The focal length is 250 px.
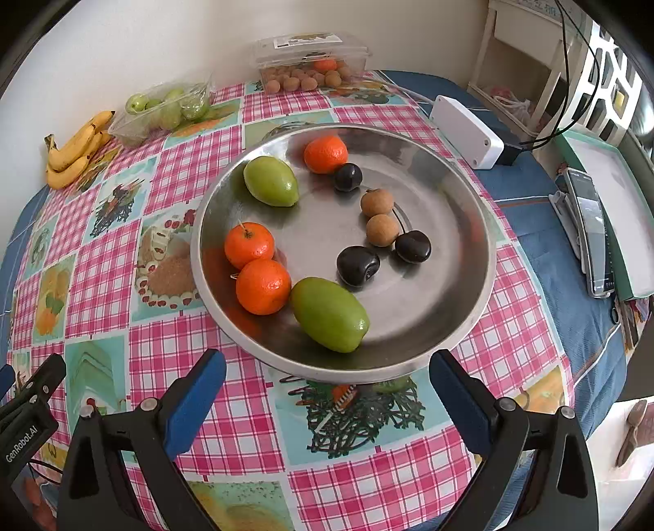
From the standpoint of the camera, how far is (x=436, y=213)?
0.208 meters

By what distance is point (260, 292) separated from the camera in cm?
15.1

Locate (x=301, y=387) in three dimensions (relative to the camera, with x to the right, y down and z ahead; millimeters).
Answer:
(-16, 71, 155)

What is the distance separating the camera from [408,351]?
14.2 cm

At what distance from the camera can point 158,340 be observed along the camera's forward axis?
16.6 centimetres

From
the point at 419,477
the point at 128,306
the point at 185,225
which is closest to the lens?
the point at 419,477

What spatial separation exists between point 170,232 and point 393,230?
0.205 metres

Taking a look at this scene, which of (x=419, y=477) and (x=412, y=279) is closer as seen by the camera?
(x=419, y=477)

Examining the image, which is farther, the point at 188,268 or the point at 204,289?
the point at 188,268

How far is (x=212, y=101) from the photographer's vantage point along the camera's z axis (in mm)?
312

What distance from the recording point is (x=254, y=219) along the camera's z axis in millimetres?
210

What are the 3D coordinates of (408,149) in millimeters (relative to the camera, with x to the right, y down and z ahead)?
(81, -130, 214)

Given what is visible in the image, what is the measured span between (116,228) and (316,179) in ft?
0.794

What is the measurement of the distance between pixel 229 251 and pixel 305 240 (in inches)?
2.45

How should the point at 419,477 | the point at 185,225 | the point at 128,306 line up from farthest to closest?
the point at 185,225, the point at 128,306, the point at 419,477

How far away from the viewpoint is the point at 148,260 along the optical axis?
0.198 metres

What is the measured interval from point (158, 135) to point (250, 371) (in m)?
0.394

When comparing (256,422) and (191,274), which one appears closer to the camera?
(256,422)

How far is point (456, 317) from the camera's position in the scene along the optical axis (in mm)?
147

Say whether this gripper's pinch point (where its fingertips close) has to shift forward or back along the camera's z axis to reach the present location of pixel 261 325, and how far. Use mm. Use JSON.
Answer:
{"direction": "forward", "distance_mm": 31}

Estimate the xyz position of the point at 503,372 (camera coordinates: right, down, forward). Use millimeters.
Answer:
(139, 72, 150)

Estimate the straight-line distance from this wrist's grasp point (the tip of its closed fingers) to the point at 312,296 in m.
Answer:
0.035

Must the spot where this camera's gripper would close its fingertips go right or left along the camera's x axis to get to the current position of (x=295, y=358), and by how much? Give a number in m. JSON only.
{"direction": "left", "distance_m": 0.018}

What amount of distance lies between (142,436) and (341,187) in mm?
221

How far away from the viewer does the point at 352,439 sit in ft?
0.455

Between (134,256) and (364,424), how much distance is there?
25.7cm

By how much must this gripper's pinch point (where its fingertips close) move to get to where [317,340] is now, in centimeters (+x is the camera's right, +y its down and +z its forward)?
(-0.6, -0.1, 1.9)
